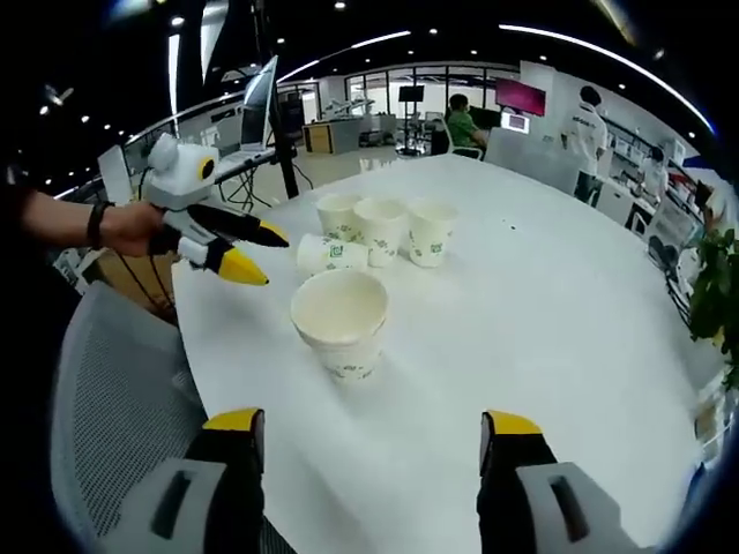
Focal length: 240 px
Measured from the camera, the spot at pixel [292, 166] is 63 centimetres away.
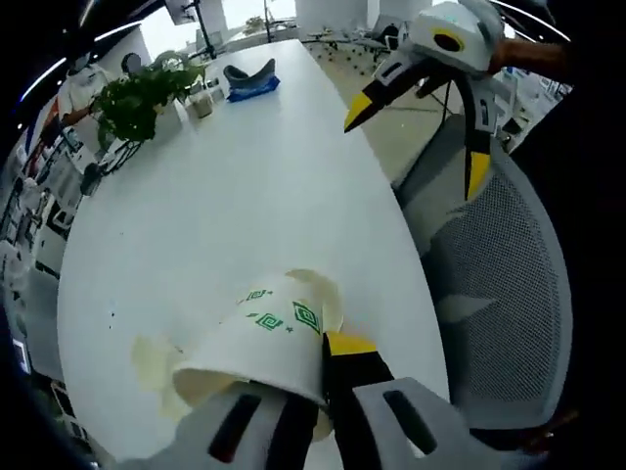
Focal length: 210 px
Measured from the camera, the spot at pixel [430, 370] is 21 centimetres away.
